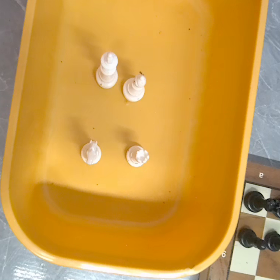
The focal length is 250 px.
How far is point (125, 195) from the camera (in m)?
0.23
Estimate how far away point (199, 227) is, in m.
0.20
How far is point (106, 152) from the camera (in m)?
0.23
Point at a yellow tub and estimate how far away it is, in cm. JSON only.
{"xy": [23, 134], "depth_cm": 18.0}
